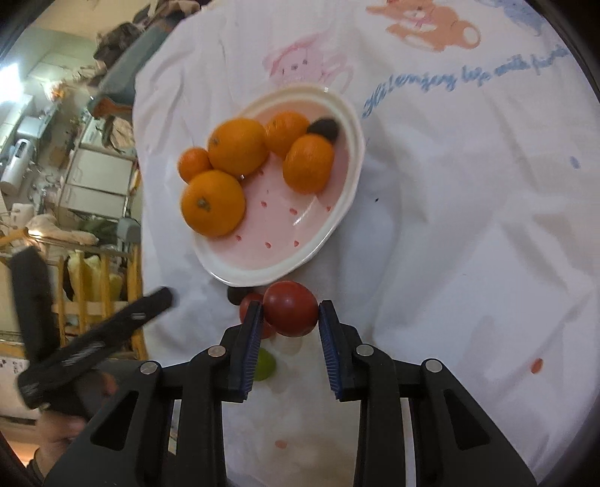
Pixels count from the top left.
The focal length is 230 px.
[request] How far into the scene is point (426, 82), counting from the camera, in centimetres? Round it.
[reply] 12 cm.
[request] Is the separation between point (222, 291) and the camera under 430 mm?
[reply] Yes.
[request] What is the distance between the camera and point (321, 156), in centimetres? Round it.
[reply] 15 cm.
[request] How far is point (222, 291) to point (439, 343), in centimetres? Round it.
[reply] 19 cm.
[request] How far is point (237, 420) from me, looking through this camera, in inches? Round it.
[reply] 7 in.
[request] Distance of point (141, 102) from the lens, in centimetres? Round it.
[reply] 34 cm.
